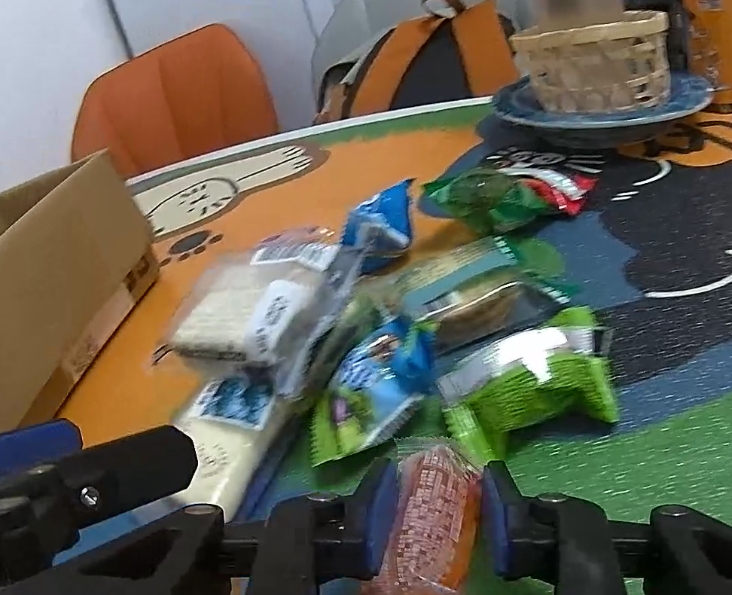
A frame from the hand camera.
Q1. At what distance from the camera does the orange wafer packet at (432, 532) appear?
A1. About 4.7 in from the camera.

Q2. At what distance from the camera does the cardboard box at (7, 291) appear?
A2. About 10.2 in from the camera.

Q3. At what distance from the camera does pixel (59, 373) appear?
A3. About 11.5 in from the camera.

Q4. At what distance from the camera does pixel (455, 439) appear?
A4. About 7.3 in from the camera.

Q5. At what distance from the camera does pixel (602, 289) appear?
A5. About 9.2 in from the camera.

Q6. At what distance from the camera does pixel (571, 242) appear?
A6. About 10.6 in from the camera.

